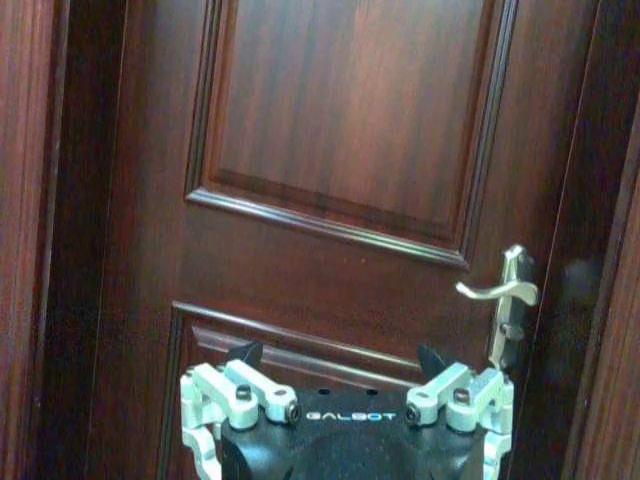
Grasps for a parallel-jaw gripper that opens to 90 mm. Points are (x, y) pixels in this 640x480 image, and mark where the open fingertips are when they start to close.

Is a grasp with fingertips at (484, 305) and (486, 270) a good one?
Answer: Yes

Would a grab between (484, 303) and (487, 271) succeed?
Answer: Yes

